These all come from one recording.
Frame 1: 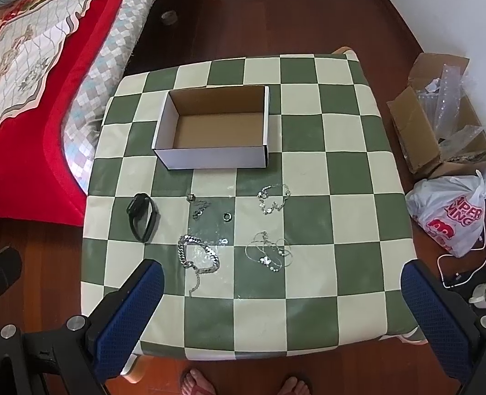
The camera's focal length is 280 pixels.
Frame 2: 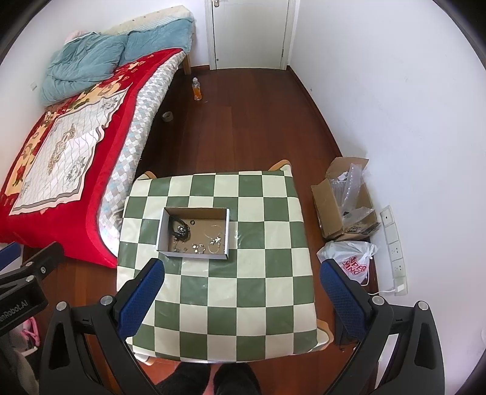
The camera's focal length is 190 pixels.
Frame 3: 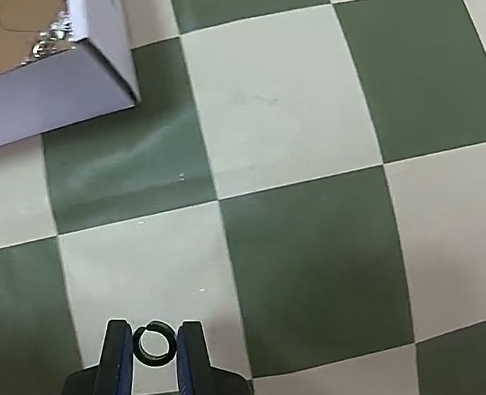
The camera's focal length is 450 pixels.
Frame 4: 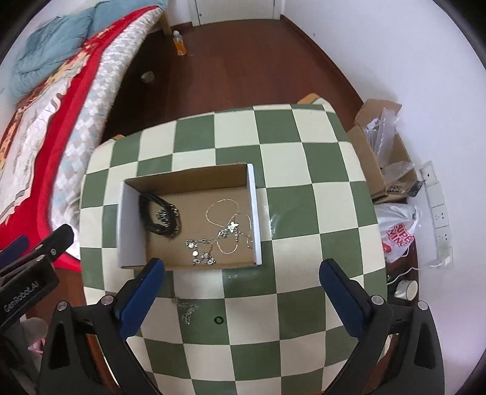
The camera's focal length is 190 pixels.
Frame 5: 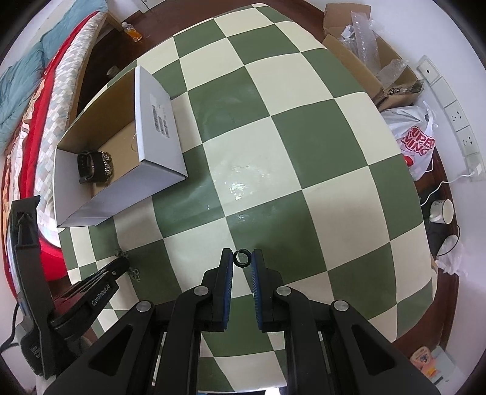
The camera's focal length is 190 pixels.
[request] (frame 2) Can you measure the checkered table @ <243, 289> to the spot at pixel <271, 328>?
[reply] approx 13.4 centimetres
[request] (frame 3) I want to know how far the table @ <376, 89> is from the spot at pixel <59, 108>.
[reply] The distance is about 14.1 centimetres.
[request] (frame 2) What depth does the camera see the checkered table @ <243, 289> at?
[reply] Somewhere near 45.8 centimetres.
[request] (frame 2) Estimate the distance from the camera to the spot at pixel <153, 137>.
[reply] Maybe 128.8 centimetres.
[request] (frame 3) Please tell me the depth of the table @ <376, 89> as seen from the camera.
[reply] It's about 19.8 centimetres away.
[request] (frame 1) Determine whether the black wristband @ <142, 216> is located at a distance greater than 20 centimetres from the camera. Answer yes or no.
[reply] yes
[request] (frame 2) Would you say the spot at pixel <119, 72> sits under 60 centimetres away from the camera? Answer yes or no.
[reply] no
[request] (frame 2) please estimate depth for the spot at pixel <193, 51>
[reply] Looks like 155.5 centimetres.
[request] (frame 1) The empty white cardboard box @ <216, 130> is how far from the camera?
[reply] I'd estimate 50.7 centimetres.
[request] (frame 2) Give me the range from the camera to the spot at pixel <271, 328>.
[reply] Estimated at 41.0 centimetres.
